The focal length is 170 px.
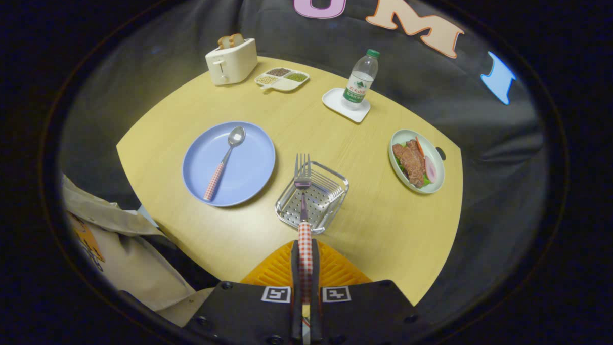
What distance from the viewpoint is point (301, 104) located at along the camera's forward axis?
0.436m

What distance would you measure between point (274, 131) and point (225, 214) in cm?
24.5

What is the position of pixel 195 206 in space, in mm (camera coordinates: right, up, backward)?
(-239, -81, -293)

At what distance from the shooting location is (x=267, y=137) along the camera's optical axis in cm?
34.0

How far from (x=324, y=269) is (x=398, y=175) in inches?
13.26

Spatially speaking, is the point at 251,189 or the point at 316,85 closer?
the point at 251,189

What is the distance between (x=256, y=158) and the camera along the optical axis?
34.2 cm

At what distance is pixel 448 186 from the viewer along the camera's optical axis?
364mm

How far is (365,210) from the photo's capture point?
0.320 metres

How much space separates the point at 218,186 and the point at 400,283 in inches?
18.76

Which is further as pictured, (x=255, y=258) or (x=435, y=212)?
(x=435, y=212)

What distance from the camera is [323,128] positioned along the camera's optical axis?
0.404 meters

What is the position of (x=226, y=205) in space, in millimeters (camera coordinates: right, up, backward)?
(-145, -68, -271)

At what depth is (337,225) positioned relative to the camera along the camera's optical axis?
0.302 meters

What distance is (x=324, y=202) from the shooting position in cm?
31.2

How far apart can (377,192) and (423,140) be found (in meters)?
0.263

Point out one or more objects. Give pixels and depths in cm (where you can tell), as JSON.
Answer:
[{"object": "steel fork", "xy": [302, 185], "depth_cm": 21.3}, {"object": "square wire cutlery holder", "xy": [335, 183]}, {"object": "counter", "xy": [386, 231], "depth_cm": 30.1}, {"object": "round blue plate", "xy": [248, 176], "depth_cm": 32.5}, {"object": "checked-handle spoon", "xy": [224, 161], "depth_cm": 32.7}]
